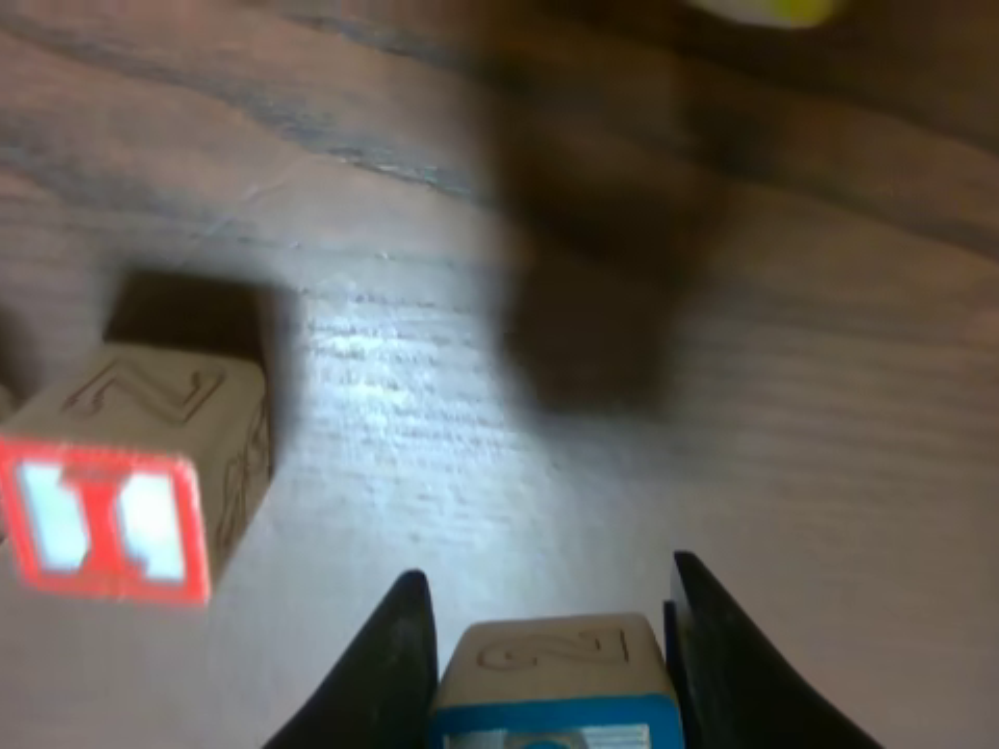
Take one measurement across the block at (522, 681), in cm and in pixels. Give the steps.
Physical span ≈ 2.7 cm
Endpoints: (442, 681), (669, 681)
Apparent span = 669 - 442 = 227 px
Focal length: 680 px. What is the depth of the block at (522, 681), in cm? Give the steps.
Depth = focal length * physical span / apparent span = 680 * 2.7 / 227 = 8.1 cm
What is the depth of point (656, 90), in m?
0.10
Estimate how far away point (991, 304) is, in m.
0.12
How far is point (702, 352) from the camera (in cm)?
12.2
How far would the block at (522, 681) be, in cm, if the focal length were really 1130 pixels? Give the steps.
Depth = focal length * physical span / apparent span = 1130 * 2.7 / 227 = 13.4 cm
